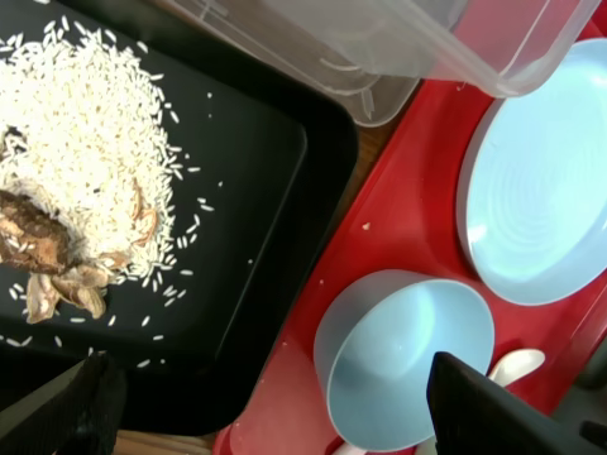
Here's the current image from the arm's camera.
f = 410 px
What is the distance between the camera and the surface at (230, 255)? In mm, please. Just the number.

234

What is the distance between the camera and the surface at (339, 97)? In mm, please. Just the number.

231

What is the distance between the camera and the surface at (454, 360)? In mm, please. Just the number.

87

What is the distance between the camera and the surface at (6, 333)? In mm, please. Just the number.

197

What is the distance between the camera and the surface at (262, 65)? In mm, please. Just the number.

170

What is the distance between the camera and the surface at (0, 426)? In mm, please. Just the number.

58

